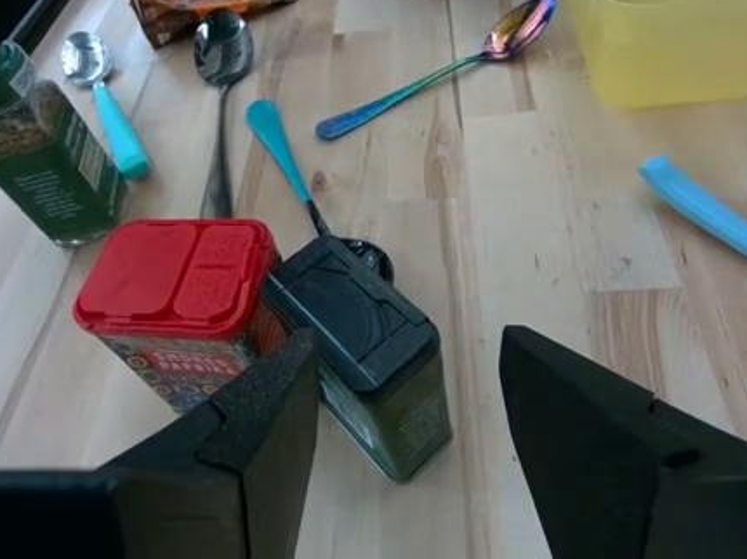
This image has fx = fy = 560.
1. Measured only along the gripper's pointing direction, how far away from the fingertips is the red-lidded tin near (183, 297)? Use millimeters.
71 millimeters
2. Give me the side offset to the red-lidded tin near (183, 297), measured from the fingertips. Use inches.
2.7 inches left
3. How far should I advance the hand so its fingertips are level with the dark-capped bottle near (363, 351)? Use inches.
1.7 inches
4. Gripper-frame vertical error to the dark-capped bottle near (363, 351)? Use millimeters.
25 millimeters down
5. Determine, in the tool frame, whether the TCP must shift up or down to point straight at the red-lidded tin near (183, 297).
down
